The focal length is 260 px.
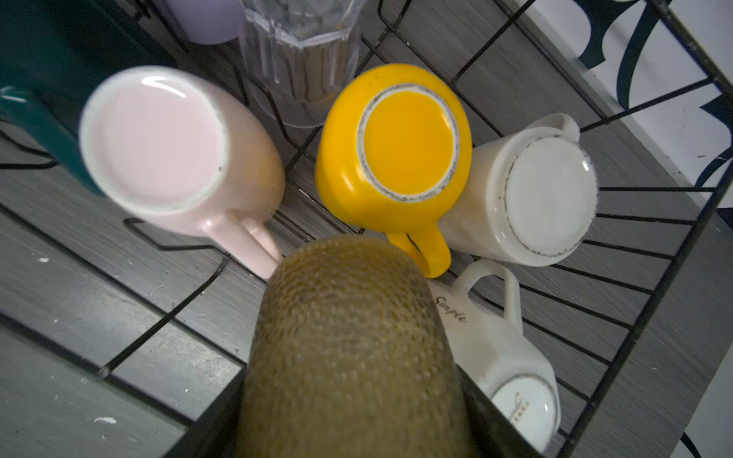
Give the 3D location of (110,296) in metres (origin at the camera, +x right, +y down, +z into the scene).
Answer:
(-0.200, 0.051, 0.214)

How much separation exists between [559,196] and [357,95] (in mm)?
138

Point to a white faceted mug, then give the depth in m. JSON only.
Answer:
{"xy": [508, 357], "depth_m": 0.129}

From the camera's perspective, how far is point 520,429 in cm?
12.9

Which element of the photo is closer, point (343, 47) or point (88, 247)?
point (343, 47)

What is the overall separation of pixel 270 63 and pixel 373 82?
0.063m

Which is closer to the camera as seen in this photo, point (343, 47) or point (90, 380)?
point (343, 47)

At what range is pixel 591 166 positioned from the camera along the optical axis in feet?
0.526

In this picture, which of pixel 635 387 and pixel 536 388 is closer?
pixel 536 388

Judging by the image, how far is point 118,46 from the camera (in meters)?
0.127

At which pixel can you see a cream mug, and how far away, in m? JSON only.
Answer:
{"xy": [535, 199], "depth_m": 0.155}

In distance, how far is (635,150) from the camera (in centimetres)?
30.1

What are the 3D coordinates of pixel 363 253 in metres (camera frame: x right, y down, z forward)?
(0.004, 0.007, 0.084)

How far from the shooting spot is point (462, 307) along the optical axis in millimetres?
165

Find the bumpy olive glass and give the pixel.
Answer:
[348,348]

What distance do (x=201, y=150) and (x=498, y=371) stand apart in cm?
16.3

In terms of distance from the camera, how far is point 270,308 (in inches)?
3.13

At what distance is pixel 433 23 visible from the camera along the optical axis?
24.9 centimetres

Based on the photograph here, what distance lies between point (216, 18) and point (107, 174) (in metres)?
0.133

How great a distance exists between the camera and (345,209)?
0.438 ft

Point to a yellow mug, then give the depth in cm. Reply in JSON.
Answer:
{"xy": [396, 158], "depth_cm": 12.1}
